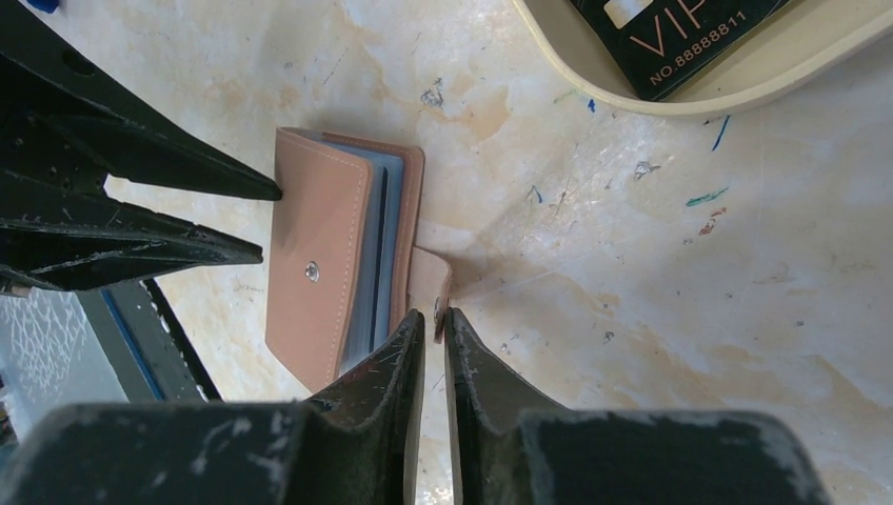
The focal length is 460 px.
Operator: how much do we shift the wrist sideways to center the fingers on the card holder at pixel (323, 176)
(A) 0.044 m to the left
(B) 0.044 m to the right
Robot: A
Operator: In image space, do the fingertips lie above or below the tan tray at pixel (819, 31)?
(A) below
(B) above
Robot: A
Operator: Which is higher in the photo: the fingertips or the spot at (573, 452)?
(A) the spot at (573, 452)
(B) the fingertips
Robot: B
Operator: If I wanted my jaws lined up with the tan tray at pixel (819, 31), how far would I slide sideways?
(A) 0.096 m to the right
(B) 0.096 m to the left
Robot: A
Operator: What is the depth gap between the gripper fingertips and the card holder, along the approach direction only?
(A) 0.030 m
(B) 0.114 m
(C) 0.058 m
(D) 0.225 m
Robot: C
